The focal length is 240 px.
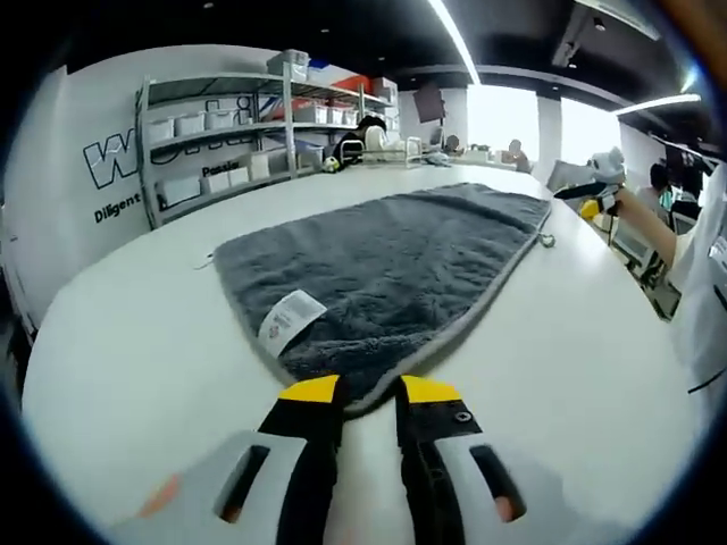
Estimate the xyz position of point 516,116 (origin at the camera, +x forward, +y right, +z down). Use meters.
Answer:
(4.012, 3.579, -3.738)

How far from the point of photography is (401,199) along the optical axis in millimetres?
492

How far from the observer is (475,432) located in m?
0.065

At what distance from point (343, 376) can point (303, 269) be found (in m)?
0.136

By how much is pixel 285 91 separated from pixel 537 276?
270.1 centimetres

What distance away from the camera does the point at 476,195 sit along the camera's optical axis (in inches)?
20.32

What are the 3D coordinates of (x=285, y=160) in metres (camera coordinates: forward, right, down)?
(2.631, -1.002, -1.382)

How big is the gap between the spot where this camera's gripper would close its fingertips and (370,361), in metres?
0.005

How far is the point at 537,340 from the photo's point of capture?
13.6 cm

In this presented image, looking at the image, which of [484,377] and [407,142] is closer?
[484,377]

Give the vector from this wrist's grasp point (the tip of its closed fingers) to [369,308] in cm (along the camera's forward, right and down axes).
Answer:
(4.7, 0.5, -2.5)

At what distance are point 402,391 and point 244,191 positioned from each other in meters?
2.844

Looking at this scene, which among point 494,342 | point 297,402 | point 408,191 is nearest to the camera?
point 297,402

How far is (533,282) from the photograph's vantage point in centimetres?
20.1

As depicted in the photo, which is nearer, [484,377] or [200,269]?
[484,377]

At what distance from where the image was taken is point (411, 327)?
6.00 inches

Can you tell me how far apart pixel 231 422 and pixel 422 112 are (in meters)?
2.695

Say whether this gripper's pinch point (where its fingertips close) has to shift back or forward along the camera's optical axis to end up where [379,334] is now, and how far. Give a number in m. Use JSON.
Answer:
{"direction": "forward", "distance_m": 0.024}

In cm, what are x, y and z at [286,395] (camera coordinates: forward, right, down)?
(8.8, -3.4, 5.2)

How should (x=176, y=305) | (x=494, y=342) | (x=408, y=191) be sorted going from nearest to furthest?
(x=494, y=342)
(x=176, y=305)
(x=408, y=191)

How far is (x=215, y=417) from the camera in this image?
9.9cm

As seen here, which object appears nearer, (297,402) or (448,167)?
(297,402)

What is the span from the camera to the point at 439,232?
0.304 meters

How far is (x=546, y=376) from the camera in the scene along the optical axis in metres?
0.108

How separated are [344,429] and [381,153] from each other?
4.352 feet

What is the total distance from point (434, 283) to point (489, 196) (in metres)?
0.449

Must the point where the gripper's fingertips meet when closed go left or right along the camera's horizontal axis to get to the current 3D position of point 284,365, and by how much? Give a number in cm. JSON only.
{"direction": "left", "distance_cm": 4.6}
